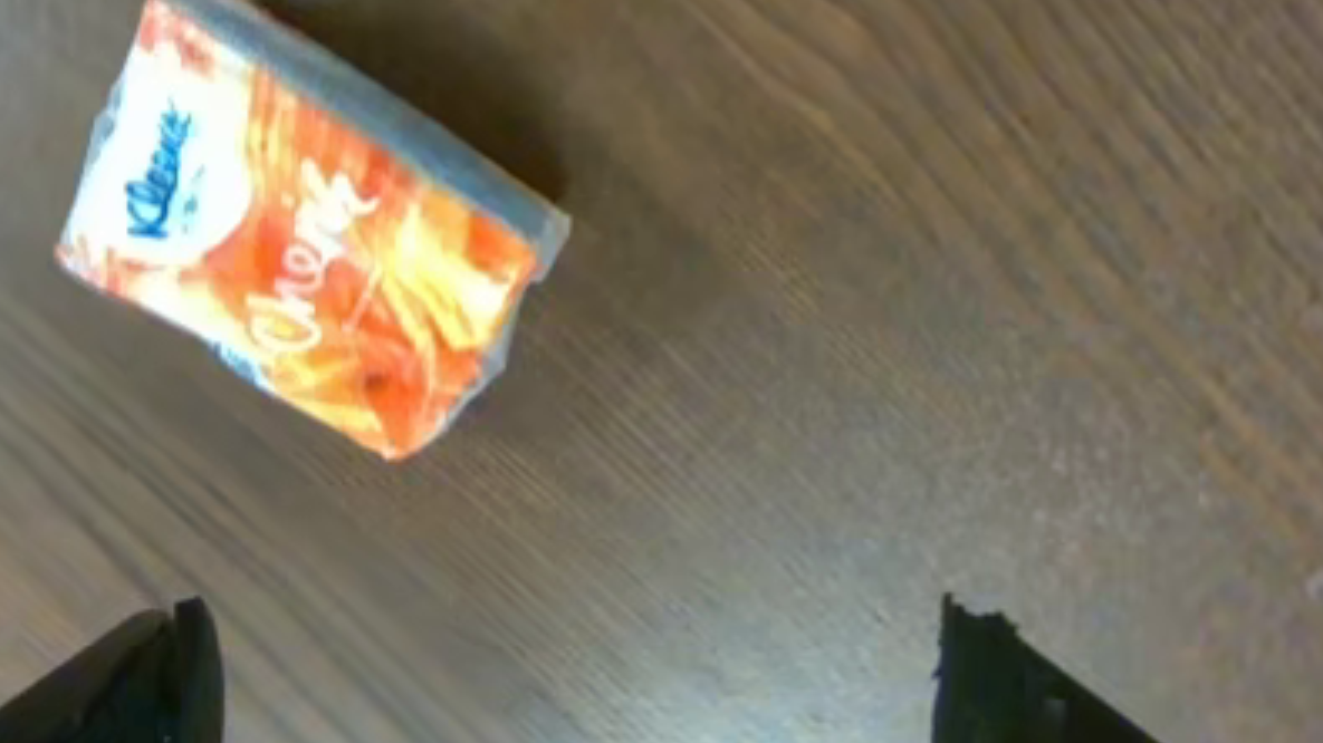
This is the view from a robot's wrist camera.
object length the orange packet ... 0.076 meters.
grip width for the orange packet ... 0.053 meters.
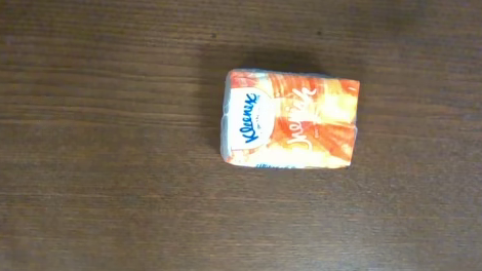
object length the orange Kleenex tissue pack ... 0.076 meters.
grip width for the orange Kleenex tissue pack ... 0.052 meters.
